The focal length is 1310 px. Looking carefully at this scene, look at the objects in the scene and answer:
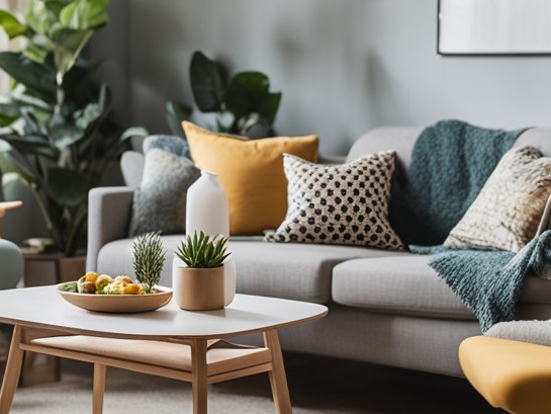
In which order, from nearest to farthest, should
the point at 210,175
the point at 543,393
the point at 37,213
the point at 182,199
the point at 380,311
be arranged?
the point at 543,393 → the point at 210,175 → the point at 380,311 → the point at 182,199 → the point at 37,213

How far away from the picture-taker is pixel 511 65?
4900 mm

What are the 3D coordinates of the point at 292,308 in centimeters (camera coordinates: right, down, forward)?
(4, 25, 328)

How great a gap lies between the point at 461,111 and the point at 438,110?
0.34 feet

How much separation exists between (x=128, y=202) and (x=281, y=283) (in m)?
0.87

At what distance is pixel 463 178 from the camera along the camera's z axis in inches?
181

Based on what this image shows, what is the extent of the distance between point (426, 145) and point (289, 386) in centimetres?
99

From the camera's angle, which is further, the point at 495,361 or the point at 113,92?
the point at 113,92

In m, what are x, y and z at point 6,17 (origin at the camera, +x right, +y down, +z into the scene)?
(-1.16, -0.82, 5.58)

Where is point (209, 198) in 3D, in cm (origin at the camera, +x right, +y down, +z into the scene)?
(-17, -2, 335)

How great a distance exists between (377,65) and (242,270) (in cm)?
136

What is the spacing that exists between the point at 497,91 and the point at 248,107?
3.48 feet

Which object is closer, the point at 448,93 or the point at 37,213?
the point at 448,93

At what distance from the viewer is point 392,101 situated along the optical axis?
17.3 ft

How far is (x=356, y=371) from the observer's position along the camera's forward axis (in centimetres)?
491

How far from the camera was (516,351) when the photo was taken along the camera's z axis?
2.91m

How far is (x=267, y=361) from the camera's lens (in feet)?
10.5

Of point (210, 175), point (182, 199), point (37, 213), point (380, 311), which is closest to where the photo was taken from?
point (210, 175)

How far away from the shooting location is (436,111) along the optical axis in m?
5.14

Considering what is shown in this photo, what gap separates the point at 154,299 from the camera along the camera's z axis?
316 cm

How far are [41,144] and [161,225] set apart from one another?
1031mm

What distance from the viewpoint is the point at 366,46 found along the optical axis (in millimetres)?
5356

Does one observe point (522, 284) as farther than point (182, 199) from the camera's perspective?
No
